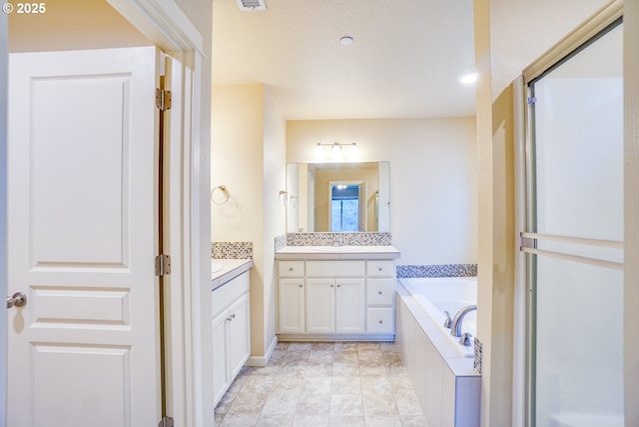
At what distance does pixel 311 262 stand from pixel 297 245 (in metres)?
0.55

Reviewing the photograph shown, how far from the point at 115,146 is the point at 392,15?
61.2 inches

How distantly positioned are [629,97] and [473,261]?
9.59ft

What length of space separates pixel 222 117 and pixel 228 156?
1.11 ft

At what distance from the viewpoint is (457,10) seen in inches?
62.9

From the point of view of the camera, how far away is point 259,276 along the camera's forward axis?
2.48 metres

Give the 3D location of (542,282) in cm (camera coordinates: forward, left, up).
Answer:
(112, -86, -26)

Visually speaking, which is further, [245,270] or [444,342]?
[245,270]

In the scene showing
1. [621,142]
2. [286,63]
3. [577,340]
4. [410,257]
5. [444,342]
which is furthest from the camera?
[410,257]

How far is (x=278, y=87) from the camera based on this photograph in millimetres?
2555

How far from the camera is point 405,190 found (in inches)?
133

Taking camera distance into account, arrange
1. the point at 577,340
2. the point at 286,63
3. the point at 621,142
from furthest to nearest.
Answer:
the point at 286,63, the point at 577,340, the point at 621,142

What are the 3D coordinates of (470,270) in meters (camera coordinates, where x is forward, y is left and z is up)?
(3.31, -1.71, -0.64)

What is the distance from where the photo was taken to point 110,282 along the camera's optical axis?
1177 millimetres

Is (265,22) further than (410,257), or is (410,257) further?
(410,257)

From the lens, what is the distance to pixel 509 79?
45.5 inches

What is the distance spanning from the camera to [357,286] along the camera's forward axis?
2854mm

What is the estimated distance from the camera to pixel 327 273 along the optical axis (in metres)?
2.86

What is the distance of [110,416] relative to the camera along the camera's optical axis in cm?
119

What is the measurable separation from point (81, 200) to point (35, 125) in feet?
1.18

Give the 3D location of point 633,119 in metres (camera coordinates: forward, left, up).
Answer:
(0.68, -0.73, 0.22)

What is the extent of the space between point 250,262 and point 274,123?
1.37 m

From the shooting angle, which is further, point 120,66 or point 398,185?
point 398,185
